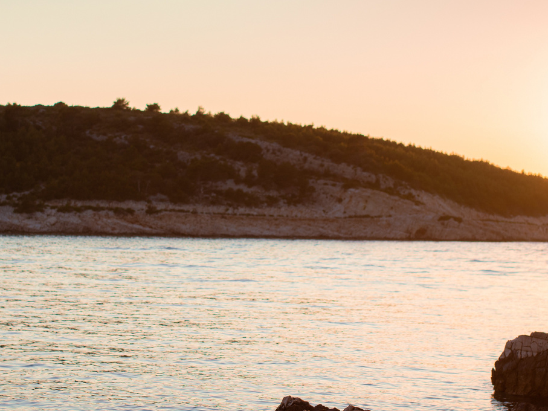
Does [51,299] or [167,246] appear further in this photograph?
[167,246]

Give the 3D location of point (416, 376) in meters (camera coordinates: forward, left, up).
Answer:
(16.52, -2.92, -3.52)

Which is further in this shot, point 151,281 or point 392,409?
point 151,281

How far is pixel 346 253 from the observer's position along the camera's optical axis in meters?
62.0

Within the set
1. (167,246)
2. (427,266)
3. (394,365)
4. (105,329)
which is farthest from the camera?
(167,246)

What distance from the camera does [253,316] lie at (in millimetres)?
25512

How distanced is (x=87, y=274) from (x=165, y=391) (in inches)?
971

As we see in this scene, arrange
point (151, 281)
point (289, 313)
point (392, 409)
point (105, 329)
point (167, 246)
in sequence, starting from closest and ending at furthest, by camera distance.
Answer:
point (392, 409), point (105, 329), point (289, 313), point (151, 281), point (167, 246)

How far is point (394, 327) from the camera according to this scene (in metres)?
24.1

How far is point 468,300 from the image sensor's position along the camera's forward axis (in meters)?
32.4

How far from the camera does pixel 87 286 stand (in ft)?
107

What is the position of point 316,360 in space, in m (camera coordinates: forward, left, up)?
(18.15, -0.97, -3.50)

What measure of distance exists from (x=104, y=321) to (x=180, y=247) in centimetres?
3941

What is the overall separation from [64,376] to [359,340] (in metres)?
8.73

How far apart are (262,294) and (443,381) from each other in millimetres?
16226

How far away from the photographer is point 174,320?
23961mm

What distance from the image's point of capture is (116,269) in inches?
1626

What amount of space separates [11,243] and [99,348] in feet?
146

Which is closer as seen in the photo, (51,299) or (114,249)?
(51,299)

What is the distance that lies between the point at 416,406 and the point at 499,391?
2.31 meters

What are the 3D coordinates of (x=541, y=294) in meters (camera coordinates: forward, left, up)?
(36.53, -12.07, -4.01)

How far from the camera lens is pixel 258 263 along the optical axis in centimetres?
4815

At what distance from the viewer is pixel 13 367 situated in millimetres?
15849
